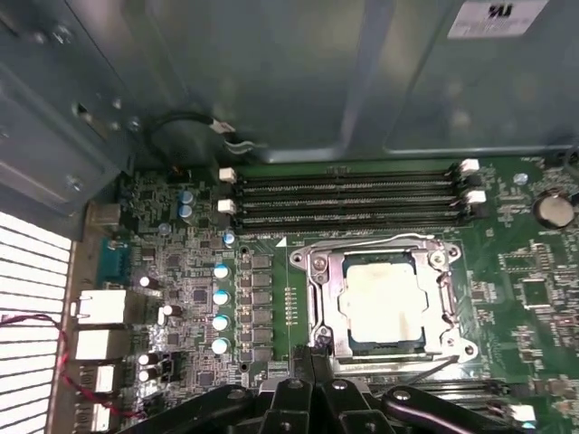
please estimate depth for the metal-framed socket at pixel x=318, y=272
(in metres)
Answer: About 0.211 metres
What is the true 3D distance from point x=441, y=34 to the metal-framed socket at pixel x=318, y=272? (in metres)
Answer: About 0.133 metres
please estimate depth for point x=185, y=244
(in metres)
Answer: About 0.223 metres
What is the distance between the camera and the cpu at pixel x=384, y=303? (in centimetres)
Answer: About 20.3 centimetres
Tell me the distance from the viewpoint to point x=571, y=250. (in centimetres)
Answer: About 21.9 centimetres
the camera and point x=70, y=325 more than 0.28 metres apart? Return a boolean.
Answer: False
